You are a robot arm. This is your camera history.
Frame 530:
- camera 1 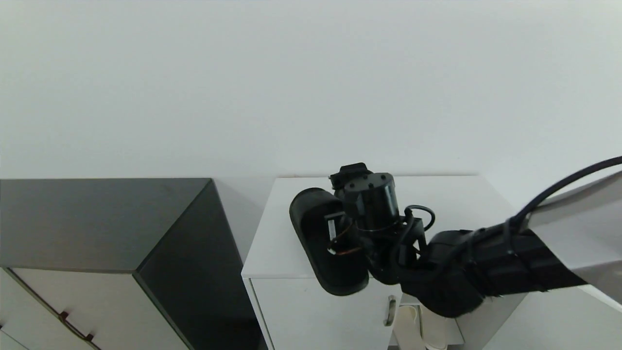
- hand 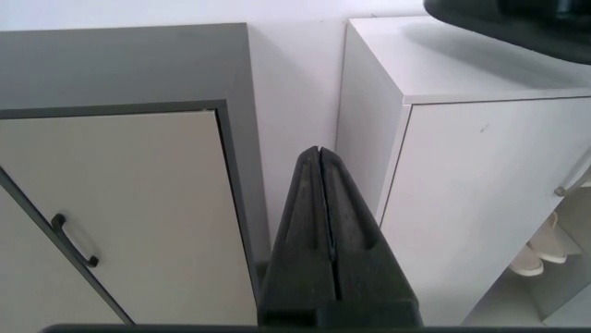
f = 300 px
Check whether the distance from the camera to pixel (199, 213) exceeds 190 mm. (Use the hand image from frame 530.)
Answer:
Yes.
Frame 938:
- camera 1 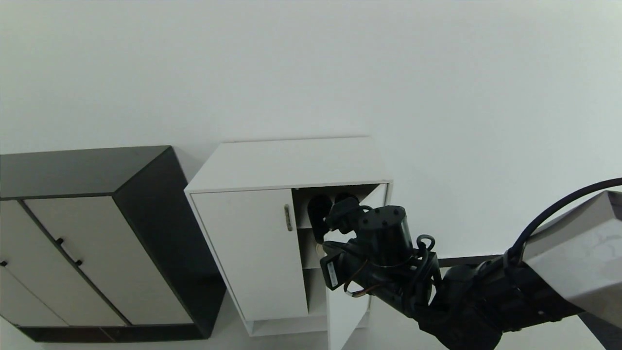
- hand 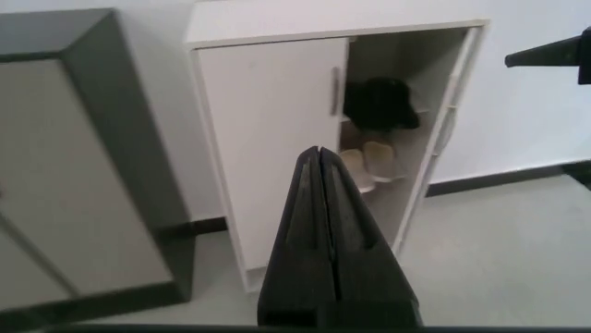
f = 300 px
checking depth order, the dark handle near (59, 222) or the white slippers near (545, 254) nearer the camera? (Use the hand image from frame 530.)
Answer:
The dark handle.
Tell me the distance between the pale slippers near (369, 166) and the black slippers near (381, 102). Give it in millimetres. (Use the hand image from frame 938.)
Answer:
~177 mm.
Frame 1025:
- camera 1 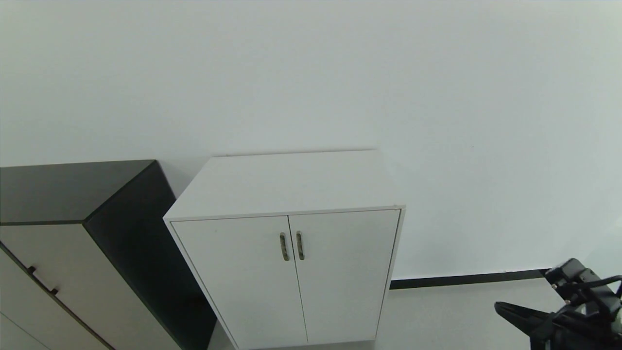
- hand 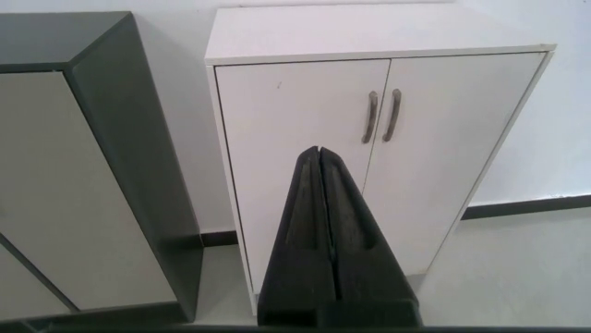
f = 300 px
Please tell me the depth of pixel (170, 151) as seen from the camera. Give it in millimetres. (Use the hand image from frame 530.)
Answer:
~300 mm.
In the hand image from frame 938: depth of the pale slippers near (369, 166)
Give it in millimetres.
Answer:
~731 mm.
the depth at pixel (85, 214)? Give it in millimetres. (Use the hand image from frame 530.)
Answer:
~348 mm.
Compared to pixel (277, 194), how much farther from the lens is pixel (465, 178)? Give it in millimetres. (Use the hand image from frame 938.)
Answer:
~477 mm.
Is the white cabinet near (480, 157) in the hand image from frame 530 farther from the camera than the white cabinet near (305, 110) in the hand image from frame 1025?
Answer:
No.
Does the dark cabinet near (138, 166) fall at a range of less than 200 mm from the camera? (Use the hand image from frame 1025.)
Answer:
No.
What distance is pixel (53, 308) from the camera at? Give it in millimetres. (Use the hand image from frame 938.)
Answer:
~743 mm.
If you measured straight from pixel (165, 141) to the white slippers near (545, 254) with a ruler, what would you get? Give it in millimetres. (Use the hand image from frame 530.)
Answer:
~669 mm.
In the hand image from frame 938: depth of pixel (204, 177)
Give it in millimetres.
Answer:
~866 mm.
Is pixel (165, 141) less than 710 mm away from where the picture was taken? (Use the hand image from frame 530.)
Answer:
Yes.
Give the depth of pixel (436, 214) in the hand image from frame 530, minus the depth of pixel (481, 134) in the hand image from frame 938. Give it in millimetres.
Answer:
-593 mm.
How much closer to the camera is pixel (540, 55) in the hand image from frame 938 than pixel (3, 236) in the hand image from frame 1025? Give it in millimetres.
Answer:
175 mm.
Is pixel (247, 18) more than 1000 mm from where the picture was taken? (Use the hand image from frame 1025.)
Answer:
No.
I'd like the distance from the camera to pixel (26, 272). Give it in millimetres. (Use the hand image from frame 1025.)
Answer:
~572 mm.
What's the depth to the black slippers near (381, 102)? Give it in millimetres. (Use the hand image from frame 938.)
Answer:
~607 mm.
